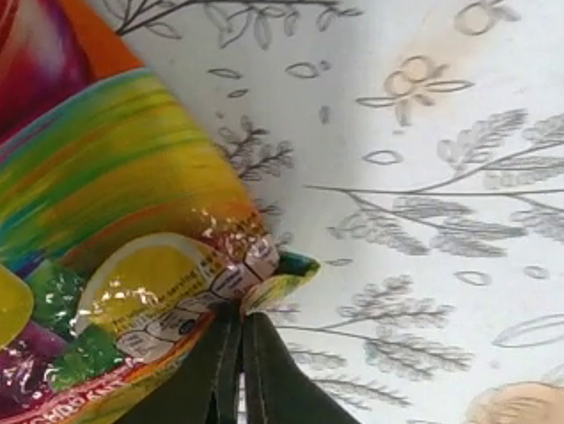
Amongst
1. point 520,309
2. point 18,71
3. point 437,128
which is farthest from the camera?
point 520,309

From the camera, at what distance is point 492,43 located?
0.12 metres

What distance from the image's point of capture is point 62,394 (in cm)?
13.4

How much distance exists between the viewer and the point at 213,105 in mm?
131

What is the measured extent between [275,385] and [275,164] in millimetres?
52

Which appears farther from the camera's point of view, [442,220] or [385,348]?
[385,348]

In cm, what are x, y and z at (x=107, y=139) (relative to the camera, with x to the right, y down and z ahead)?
(-3.0, -1.3, 11.9)

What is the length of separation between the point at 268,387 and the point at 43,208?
0.05 m

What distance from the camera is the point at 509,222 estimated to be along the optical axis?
0.14m

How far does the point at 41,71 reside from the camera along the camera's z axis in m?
0.11

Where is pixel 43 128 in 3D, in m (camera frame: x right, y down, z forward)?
(-0.040, -0.014, 0.116)

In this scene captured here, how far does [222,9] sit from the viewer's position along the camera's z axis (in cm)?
12.0

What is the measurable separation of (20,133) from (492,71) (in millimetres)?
83

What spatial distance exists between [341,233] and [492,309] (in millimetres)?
40

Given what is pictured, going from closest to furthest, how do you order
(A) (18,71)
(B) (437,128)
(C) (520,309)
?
(A) (18,71)
(B) (437,128)
(C) (520,309)

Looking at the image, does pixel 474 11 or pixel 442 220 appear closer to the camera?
pixel 474 11

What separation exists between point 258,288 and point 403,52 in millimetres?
53

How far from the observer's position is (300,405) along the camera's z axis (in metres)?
0.09

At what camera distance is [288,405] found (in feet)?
0.30

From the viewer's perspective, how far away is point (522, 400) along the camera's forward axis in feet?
0.57

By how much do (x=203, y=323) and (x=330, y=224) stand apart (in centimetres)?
3.4

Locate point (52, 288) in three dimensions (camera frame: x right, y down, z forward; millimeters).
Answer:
(-42, 14, 125)

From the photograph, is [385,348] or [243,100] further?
[385,348]
